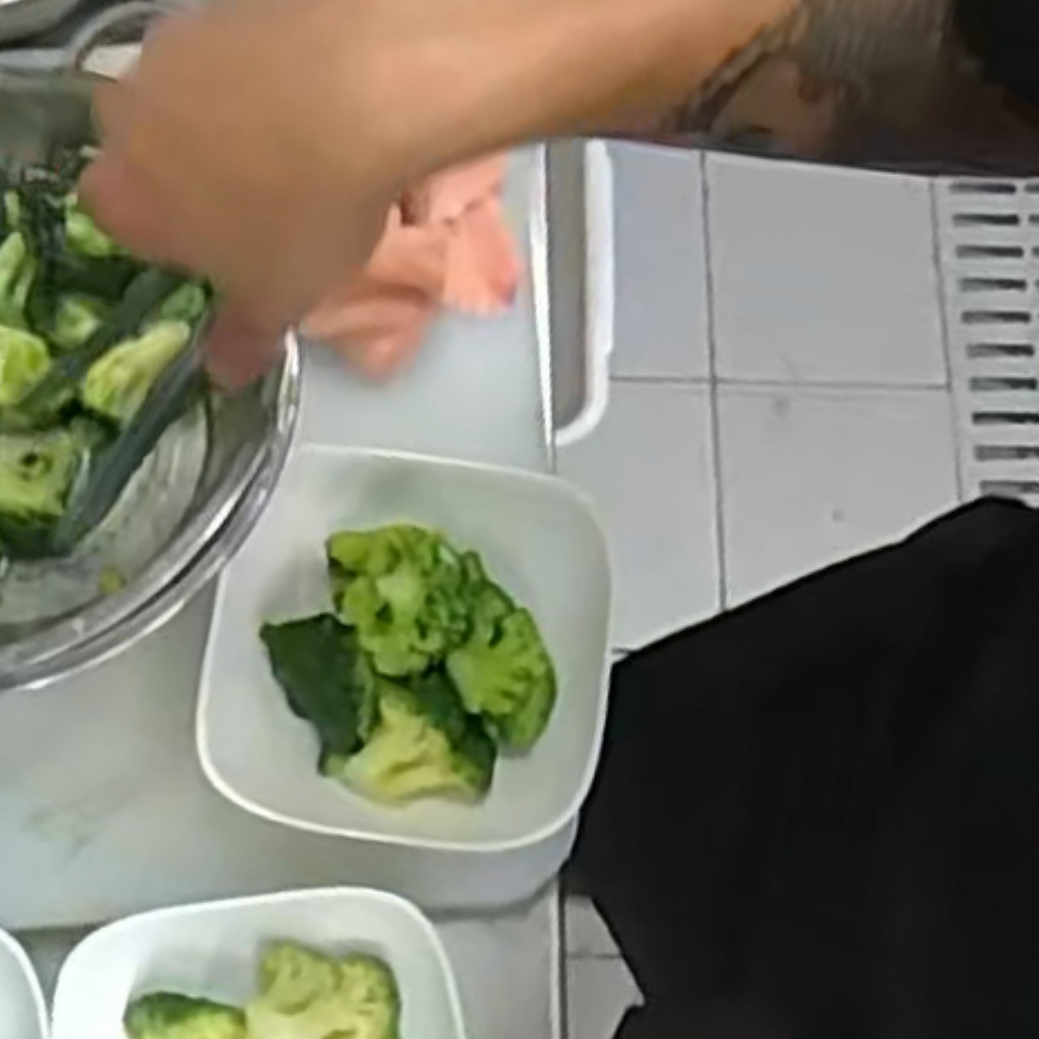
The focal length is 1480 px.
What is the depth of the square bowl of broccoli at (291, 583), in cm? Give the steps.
Opposite edges: (203, 649), (609, 649)
Physical size ≈ 15.3 cm
Apparent size = 609 − 203 = 406 px
Distance from the camera = focal length × physical size ÷ apparent size = 1480 × 15.3 ÷ 406 = 55.8 cm
